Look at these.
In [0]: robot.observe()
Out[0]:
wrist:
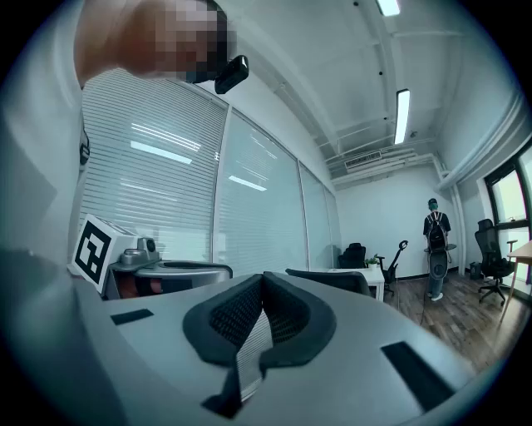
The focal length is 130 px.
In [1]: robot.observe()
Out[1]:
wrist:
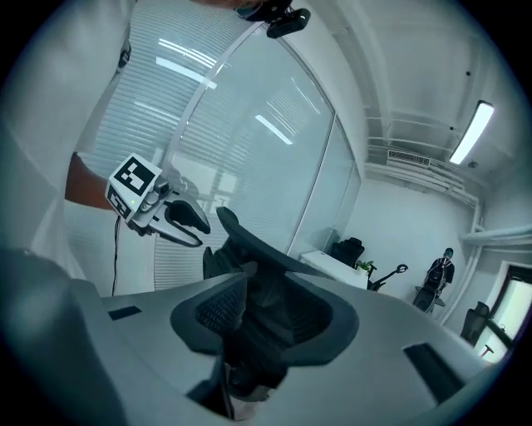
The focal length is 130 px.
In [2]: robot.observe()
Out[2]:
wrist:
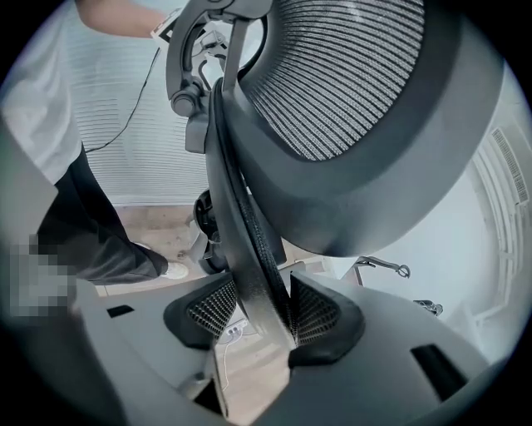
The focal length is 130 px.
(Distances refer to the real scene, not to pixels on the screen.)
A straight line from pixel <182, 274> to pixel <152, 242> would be 1.1 feet long.
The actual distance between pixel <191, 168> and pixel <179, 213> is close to 1.4 feet.
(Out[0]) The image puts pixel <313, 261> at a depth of 4.8 feet.
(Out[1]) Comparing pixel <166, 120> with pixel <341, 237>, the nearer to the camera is pixel <166, 120>.
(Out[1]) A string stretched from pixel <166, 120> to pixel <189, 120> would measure 0.3 feet.
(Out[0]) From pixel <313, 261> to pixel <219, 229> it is 4.2 feet.
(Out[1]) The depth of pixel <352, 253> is 7.3 feet.
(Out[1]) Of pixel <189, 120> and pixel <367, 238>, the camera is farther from pixel <367, 238>.
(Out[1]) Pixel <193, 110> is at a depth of 1.3 feet.
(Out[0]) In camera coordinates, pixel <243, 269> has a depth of 2.4 feet.
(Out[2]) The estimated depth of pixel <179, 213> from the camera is 3.1 feet.
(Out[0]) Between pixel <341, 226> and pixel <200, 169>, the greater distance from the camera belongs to pixel <341, 226>.
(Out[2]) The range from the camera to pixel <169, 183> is 2.6 feet.
